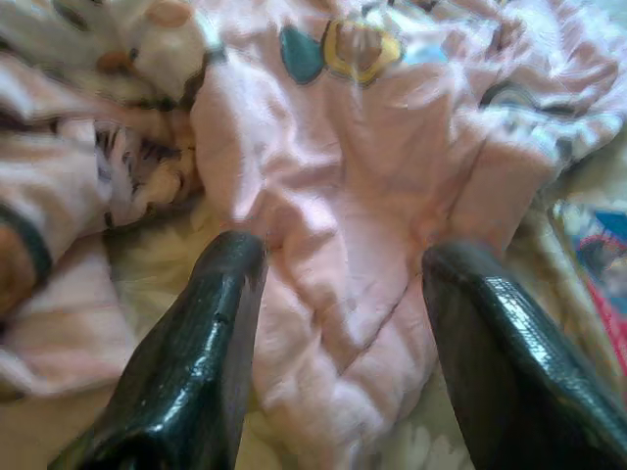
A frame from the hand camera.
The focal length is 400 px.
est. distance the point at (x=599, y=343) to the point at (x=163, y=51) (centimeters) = 32.6
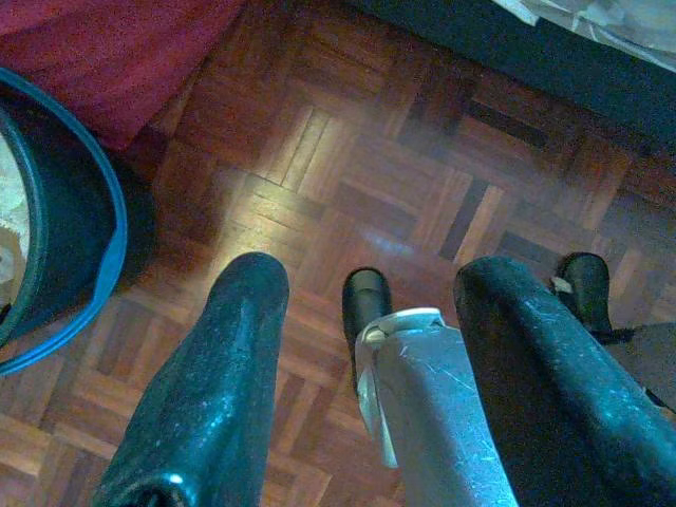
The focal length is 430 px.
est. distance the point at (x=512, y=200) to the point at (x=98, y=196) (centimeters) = 53.1
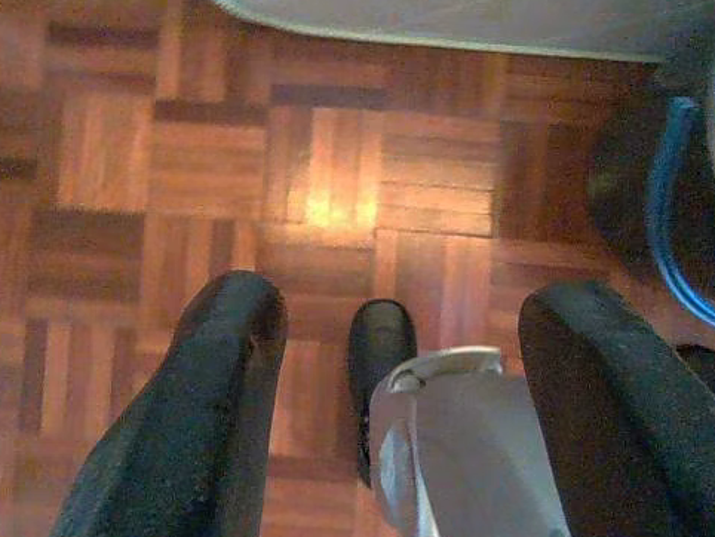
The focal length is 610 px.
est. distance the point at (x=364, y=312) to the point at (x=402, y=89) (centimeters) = 23.9
